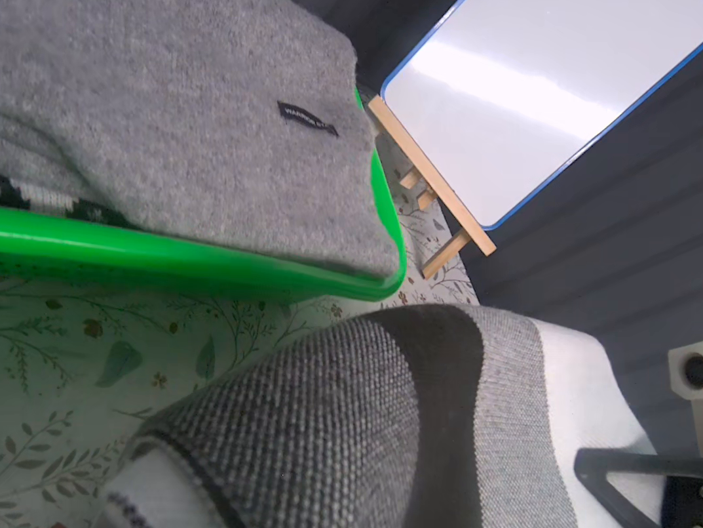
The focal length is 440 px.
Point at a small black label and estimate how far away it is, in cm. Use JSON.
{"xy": [289, 112], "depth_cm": 30.8}
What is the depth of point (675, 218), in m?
0.55
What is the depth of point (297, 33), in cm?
33.9
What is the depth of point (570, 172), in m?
0.63
